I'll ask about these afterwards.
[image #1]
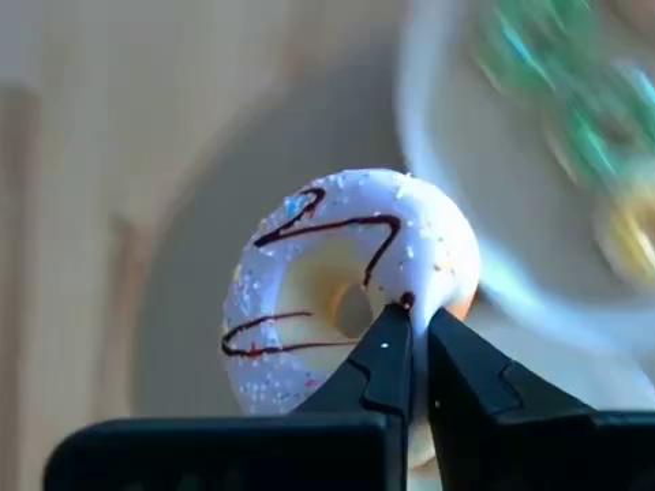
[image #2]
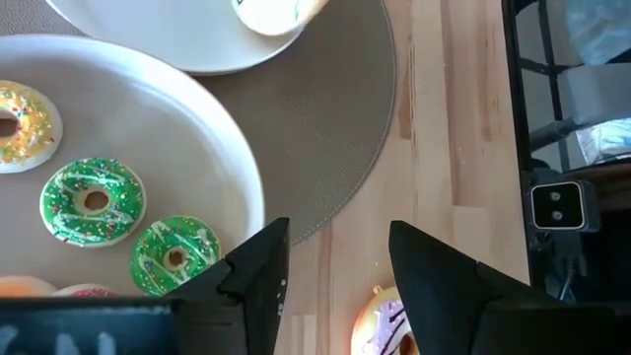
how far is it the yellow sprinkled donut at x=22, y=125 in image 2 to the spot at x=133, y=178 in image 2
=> About 0.058 m.
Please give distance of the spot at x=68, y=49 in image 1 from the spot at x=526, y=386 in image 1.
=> About 0.257 m.
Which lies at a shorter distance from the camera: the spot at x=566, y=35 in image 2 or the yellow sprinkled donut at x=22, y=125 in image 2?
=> The yellow sprinkled donut at x=22, y=125 in image 2.
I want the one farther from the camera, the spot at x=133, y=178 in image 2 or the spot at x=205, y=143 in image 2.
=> The spot at x=205, y=143 in image 2.
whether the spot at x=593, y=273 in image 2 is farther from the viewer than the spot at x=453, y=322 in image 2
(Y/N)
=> Y.
